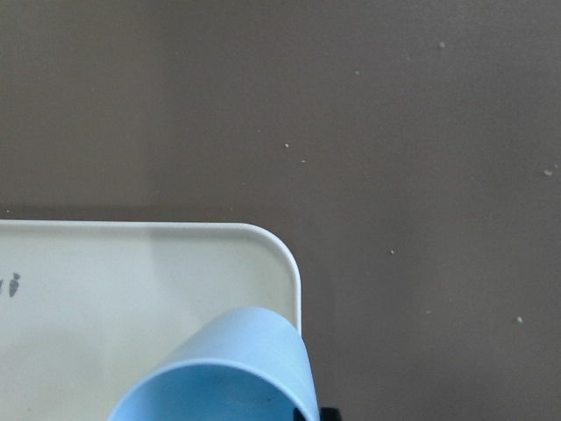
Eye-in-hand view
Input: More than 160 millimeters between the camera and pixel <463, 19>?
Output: Yes
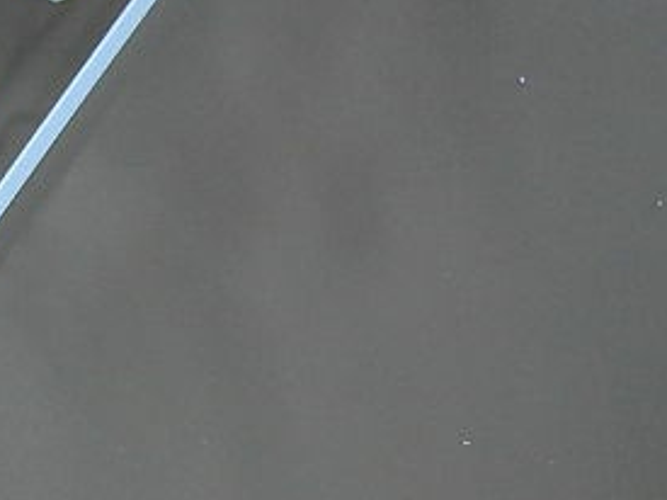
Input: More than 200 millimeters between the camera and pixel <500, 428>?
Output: Yes
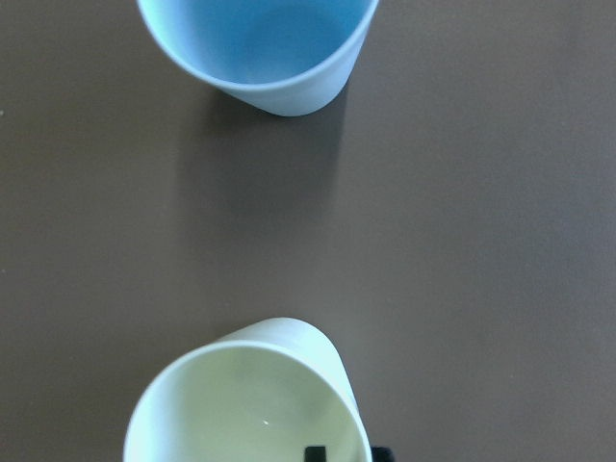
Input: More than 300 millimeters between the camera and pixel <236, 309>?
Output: No
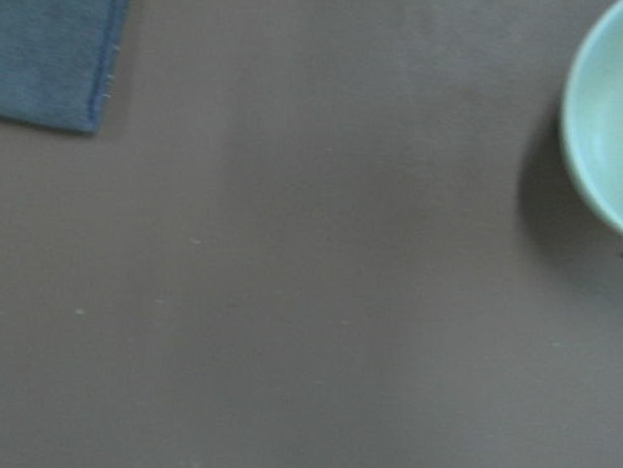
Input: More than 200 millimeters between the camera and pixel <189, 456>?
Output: Yes
